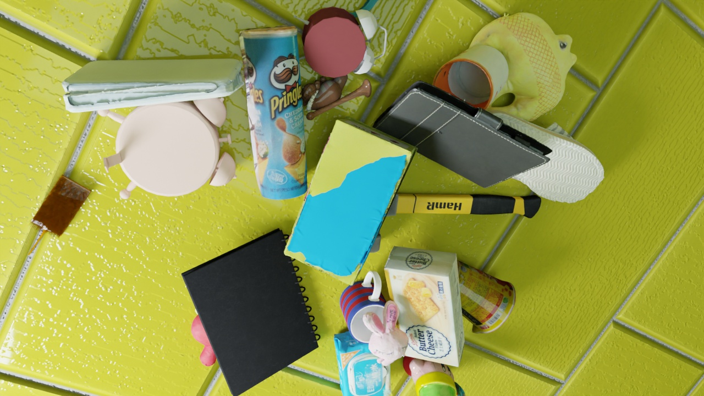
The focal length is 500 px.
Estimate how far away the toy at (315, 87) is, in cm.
71.8
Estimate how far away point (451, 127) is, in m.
0.695
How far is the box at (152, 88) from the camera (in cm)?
62.9
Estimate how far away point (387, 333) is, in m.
0.763
